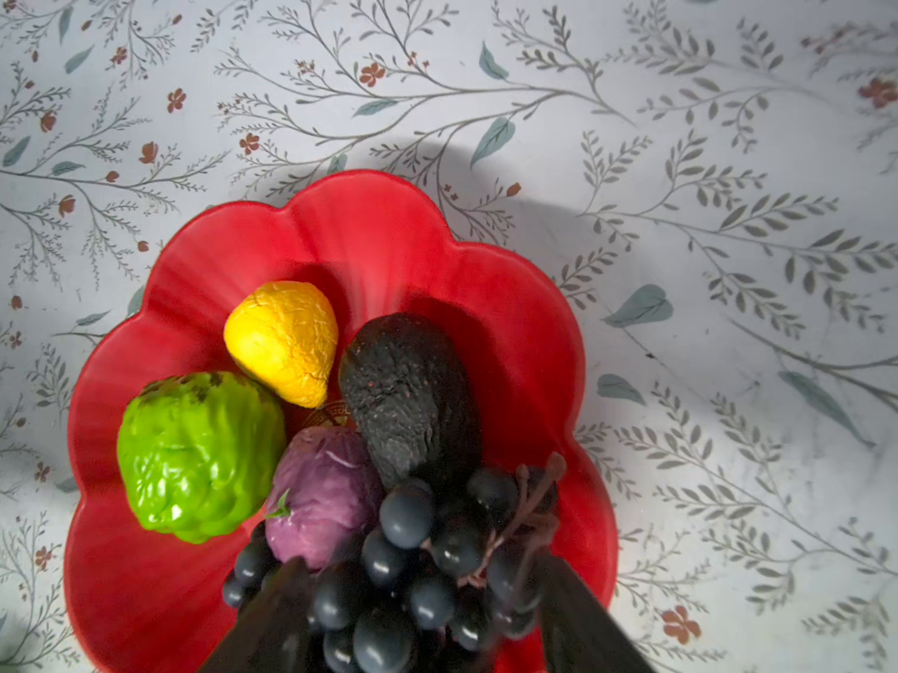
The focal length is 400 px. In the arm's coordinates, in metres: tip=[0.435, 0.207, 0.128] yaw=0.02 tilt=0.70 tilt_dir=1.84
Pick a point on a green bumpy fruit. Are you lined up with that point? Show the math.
Green bumpy fruit: pixel (203, 425)
Going straight down, the gripper lands at: (447, 542)
Gap right in the image ≈ -0.102 m
Gap up in the image ≈ 0.036 m
Image right, in the arm's axes = (cos(yaw), sin(yaw)) = (cos(0.02), sin(0.02)) = (1.000, 0.020)
Image up, in the arm's axes = (-sin(yaw), cos(yaw)) = (-0.020, 1.000)
Move = gap right · image right + gap up · image up = -0.102 · (1.000, 0.020) + 0.036 · (-0.020, 1.000) = (-0.103, 0.034) m
Goal = tip + move = (0.435, 0.207) + (-0.103, 0.034) = (0.332, 0.241) m
Distance to move = √((-0.103)² + 0.034²) = 0.108 m
Lined up (within 0.02 m)? 0.108 ≥ 0.02, so no
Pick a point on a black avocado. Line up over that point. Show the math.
Black avocado: pixel (406, 387)
Going straight down, the gripper lands at: (447, 542)
Gap right in the image ≈ -0.019 m
Gap up in the image ≈ 0.049 m
Image right, in the arm's axes = (cos(yaw), sin(yaw)) = (cos(0.02), sin(0.02)) = (1.000, 0.020)
Image up, in the arm's axes = (-sin(yaw), cos(yaw)) = (-0.020, 1.000)
Move = gap right · image right + gap up · image up = -0.019 · (1.000, 0.020) + 0.049 · (-0.020, 1.000) = (-0.020, 0.049) m
Goal = tip + move = (0.435, 0.207) + (-0.020, 0.049) = (0.415, 0.256) m
Distance to move = √((-0.020)² + 0.049²) = 0.053 m
Lined up before moving (within 0.02 m)? 0.053 ≥ 0.02, so no
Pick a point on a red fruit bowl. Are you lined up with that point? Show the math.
Red fruit bowl: pixel (362, 237)
Going straight down, the gripper lands at: (447, 542)
Gap right in the image ≈ -0.047 m
Gap up in the image ≈ 0.121 m
Image right, in the arm's axes = (cos(yaw), sin(yaw)) = (cos(0.02), sin(0.02)) = (1.000, 0.020)
Image up, in the arm's axes = (-sin(yaw), cos(yaw)) = (-0.020, 1.000)
Move = gap right · image right + gap up · image up = -0.047 · (1.000, 0.020) + 0.121 · (-0.020, 1.000) = (-0.049, 0.120) m
Goal = tip + move = (0.435, 0.207) + (-0.049, 0.120) = (0.386, 0.327) m
Distance to move = √((-0.049)² + 0.120²) = 0.130 m
Lined up (within 0.02 m)? 0.130 ≥ 0.02, so no
